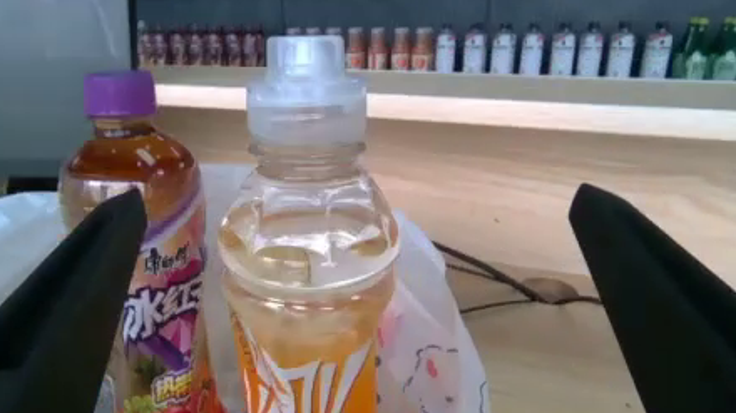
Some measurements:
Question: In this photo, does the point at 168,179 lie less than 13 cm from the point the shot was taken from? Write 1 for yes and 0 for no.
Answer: 0

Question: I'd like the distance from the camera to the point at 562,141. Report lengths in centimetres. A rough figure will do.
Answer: Depth: 49 cm.

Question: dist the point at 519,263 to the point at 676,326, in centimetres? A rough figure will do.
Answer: Straight line: 46 cm.

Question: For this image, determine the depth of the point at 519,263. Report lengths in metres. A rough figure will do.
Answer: Somewhere near 0.54 m.

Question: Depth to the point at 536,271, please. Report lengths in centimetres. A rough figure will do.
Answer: Around 53 cm.

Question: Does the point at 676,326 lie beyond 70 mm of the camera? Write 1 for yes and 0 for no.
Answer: 1

